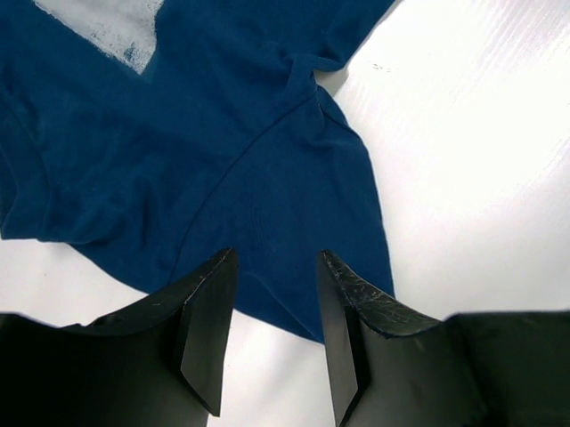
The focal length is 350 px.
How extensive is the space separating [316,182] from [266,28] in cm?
10.2

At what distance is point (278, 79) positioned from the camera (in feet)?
0.69

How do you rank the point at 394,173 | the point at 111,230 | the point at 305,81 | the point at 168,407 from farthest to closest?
the point at 111,230
the point at 394,173
the point at 305,81
the point at 168,407

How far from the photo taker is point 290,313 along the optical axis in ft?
0.75

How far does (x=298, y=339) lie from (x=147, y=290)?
125mm

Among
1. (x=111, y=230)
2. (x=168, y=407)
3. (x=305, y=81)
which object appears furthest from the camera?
(x=111, y=230)

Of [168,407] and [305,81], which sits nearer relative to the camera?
[168,407]

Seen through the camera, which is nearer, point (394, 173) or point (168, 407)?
point (168, 407)

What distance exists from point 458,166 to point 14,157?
32.4 cm

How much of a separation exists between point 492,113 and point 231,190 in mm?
172

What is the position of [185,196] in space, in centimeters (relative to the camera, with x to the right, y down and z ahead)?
(-7.4, -1.6, 25.3)

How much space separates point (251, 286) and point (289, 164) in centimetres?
9.0

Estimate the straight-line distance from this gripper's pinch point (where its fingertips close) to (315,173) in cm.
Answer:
9.0

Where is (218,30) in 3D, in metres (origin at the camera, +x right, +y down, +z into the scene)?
(-0.044, -0.120, 0.220)

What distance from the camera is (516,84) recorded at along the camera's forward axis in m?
0.20

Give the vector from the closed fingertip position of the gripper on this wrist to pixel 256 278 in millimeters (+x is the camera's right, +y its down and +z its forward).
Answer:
(-16, 26, 95)

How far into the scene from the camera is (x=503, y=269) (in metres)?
0.23

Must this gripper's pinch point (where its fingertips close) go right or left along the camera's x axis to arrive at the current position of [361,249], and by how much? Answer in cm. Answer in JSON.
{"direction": "right", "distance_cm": 5.4}

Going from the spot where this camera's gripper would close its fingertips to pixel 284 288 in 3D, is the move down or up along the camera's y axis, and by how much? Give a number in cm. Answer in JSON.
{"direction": "down", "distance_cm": 3.1}

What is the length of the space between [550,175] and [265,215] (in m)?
0.18

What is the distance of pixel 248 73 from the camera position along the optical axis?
220mm

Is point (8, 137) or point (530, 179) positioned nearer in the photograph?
point (530, 179)

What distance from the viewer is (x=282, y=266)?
23.8cm

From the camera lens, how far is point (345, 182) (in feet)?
0.73

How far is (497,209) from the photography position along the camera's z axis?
0.22 metres

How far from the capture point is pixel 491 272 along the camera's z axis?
0.746 ft

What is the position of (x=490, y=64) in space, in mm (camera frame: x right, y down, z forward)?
(119, -90, 202)
